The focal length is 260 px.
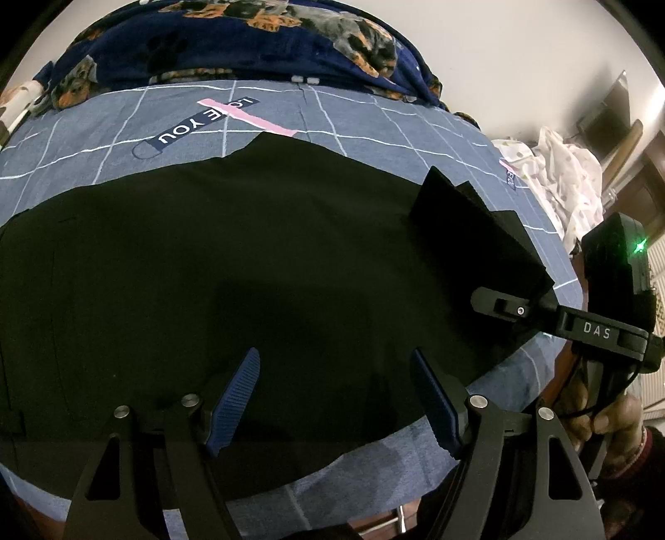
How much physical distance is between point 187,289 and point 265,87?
1.053 feet

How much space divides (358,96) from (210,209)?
36.9cm

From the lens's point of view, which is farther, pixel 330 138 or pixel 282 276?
pixel 330 138

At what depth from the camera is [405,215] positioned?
0.701 feet

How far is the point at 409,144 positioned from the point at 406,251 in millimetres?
221

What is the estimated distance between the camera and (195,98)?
0.721ft

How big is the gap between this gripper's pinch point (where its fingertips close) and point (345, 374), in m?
0.020

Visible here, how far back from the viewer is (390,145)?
0.978 ft

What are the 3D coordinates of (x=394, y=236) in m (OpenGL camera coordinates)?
(0.048, 0.035, -0.196)

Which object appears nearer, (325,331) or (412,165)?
(325,331)

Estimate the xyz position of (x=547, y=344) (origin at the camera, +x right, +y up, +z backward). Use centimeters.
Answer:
(26.7, -8.0, -22.8)

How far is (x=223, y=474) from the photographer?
0.291 ft

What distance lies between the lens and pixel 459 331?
0.181m

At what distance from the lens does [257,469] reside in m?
0.097

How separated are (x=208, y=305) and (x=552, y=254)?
575 millimetres

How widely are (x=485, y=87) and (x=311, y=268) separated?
93.0cm

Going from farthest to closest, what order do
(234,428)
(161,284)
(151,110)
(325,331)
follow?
1. (151,110)
2. (325,331)
3. (161,284)
4. (234,428)

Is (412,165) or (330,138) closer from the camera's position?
(330,138)

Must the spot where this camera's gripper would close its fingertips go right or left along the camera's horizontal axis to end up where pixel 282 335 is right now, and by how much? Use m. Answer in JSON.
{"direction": "left", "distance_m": 0.027}

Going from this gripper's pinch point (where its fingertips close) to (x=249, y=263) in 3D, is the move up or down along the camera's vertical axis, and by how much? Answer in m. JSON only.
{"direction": "up", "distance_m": 0.045}

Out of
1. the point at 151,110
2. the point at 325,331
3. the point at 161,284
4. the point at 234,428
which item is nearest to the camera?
the point at 234,428

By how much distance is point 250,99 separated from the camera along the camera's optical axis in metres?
0.250

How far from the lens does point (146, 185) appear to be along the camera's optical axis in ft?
0.435

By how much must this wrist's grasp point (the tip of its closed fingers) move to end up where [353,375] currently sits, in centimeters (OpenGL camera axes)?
(1.2, -1.9, -0.8)

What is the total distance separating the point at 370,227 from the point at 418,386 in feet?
0.408

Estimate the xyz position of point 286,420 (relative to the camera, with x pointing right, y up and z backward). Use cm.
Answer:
(-2.4, -7.1, -11.5)

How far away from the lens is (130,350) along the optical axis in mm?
93
